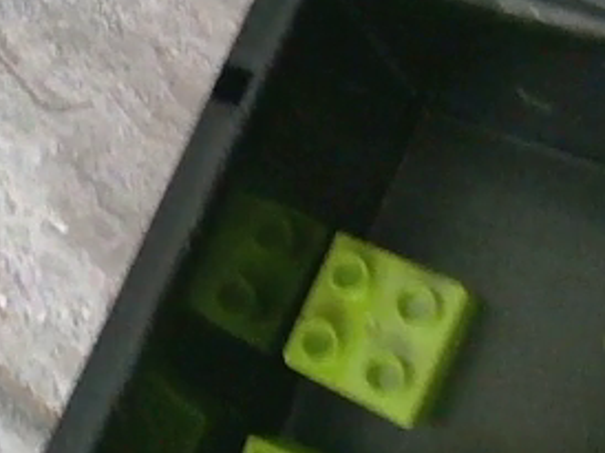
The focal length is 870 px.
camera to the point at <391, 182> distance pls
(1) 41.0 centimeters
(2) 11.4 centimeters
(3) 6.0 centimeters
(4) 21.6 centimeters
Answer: (4)
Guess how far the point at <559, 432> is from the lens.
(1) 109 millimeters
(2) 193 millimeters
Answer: (2)
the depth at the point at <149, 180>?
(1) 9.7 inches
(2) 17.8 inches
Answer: (1)
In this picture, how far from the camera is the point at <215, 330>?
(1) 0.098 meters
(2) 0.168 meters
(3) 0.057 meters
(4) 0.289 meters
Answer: (2)
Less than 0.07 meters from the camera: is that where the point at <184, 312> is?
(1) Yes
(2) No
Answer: (2)
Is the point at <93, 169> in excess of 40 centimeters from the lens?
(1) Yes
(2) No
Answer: (2)
